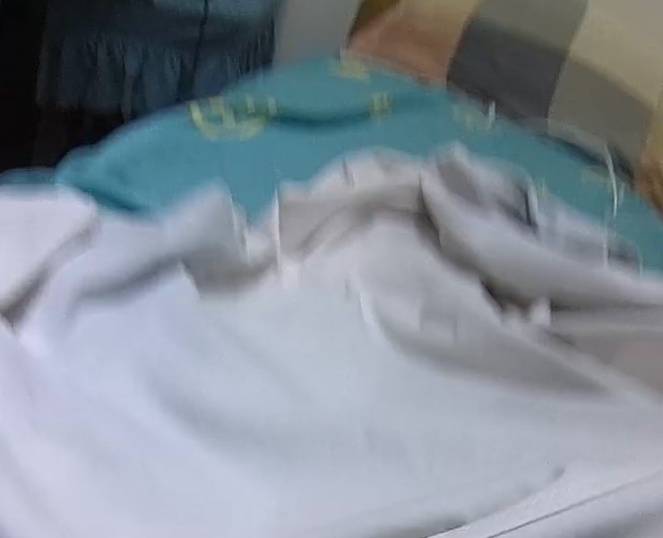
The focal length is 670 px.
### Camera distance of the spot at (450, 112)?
89.8 cm

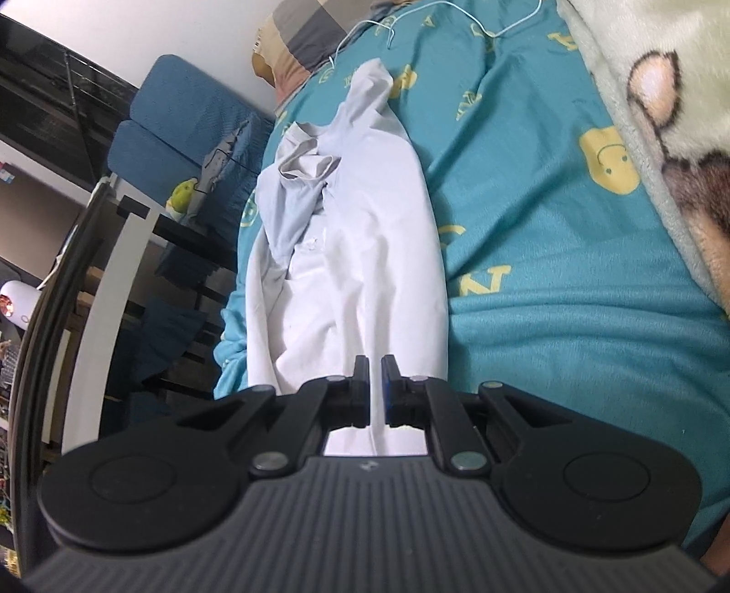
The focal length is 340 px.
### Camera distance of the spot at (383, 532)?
4.1 cm

